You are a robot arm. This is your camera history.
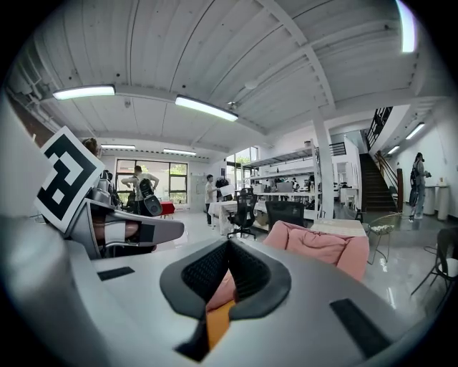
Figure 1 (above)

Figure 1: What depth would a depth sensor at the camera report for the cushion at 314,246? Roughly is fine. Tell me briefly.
0.5 m from the camera.
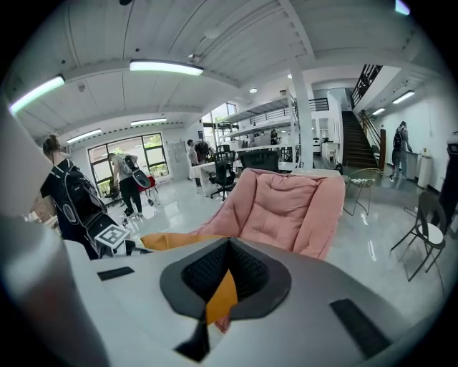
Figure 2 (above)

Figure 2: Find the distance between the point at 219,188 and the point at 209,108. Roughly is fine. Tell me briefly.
The distance is about 2.8 m.
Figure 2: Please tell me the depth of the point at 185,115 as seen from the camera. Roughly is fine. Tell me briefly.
I'd say 3.8 m.
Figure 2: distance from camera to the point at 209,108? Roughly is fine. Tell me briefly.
Roughly 3.3 m.
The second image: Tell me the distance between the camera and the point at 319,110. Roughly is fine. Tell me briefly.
Maybe 4.5 m.
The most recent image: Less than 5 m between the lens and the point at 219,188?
Yep
